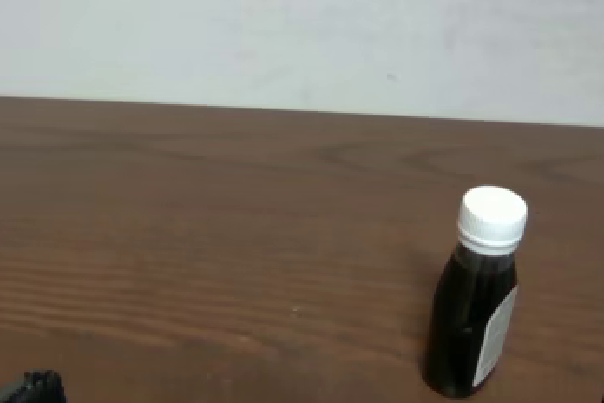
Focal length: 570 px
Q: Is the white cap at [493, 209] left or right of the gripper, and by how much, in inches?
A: 3.1 to the right
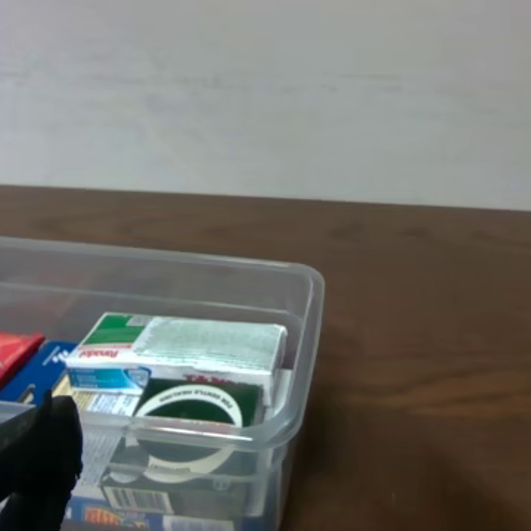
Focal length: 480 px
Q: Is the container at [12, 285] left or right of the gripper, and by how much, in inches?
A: 8.0 to the left
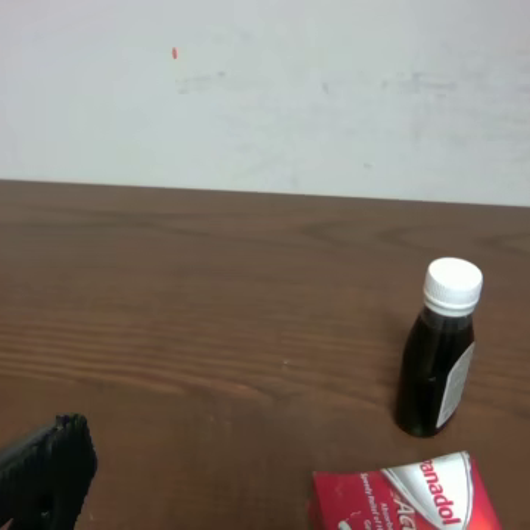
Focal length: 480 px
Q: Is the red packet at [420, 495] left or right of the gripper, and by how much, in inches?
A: 2.1 to the right
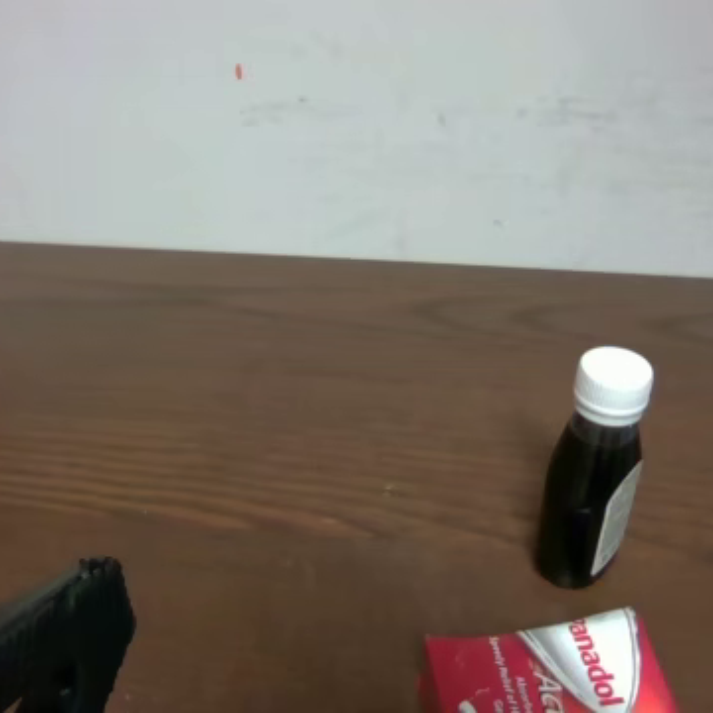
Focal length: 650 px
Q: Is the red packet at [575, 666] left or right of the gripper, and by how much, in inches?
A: 2.2 to the right
